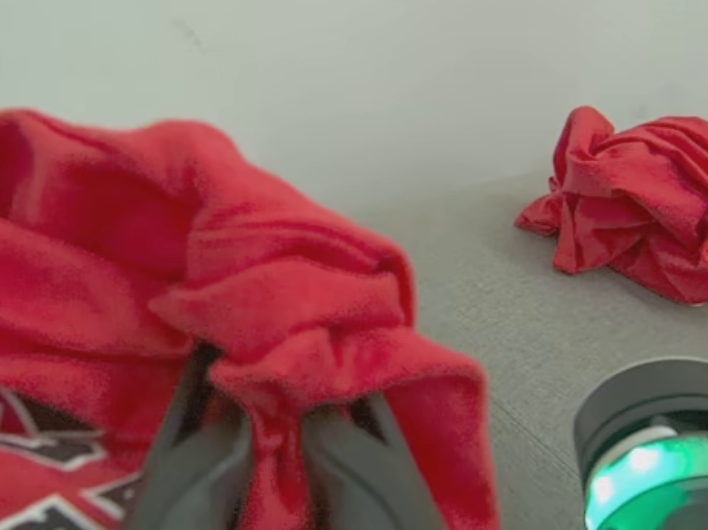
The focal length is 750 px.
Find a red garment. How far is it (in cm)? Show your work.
Location: (662, 210)
Edge pixels: (645, 285), (687, 119)
Apparent size = √((687 - 645)² + (285 - 119)²) = 171 px
Actual size ≈ 12.7 cm
Distance from the camera = focal length × actual size / apparent size = 750 × 12.7 / 171 = 55.7 cm
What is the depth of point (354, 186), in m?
0.98
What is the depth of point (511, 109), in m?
1.07
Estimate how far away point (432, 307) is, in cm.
56.5
